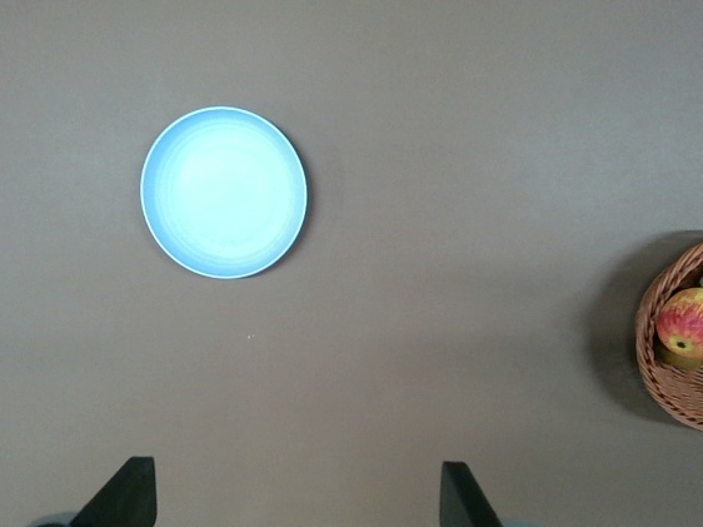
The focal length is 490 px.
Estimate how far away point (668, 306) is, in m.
0.52
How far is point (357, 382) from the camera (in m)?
0.63
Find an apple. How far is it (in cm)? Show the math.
Pixel: (691, 322)
Opposite edges: (690, 288), (690, 358)
Apparent span = 358 - 288 = 70 px
Physical span ≈ 7.4 cm
Distance from the camera = focal length × physical span / apparent span = 490 × 7.4 / 70 = 51.8 cm
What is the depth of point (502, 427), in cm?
63.9
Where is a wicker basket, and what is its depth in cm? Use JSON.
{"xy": [691, 394], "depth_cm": 58.7}
